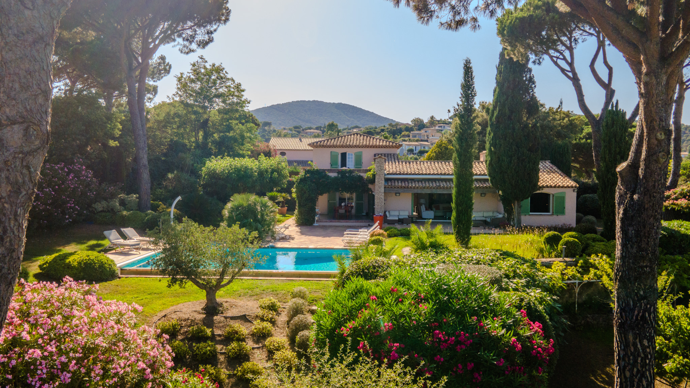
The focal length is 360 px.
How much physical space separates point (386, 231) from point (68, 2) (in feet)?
50.8

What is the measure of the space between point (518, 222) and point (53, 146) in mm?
22333

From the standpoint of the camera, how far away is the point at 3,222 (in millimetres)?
2865

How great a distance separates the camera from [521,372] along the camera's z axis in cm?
444

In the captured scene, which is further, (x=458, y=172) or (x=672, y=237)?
(x=458, y=172)

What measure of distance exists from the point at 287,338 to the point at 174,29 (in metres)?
20.2

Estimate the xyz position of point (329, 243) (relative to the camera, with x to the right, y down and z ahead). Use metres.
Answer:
(-0.72, 2.26, 16.52)

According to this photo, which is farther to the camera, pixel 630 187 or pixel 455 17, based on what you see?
pixel 455 17

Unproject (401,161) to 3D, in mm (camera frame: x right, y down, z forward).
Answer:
(3865, -2217, 24641)

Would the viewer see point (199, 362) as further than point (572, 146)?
No

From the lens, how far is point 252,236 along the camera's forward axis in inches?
307

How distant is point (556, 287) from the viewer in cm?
769

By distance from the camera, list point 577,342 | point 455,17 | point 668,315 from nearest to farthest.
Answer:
point 668,315 → point 577,342 → point 455,17

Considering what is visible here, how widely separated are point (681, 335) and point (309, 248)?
39.0ft

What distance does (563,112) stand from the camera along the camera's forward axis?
29.3m

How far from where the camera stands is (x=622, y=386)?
4.71m

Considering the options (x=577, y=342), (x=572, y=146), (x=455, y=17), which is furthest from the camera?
(x=572, y=146)

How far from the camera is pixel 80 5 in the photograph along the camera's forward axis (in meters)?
16.9

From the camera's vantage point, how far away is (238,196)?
17281mm

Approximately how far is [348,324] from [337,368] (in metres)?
0.87

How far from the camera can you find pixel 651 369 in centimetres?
460

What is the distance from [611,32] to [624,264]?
10.7ft

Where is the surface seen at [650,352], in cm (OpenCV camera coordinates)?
(394, 205, 462)
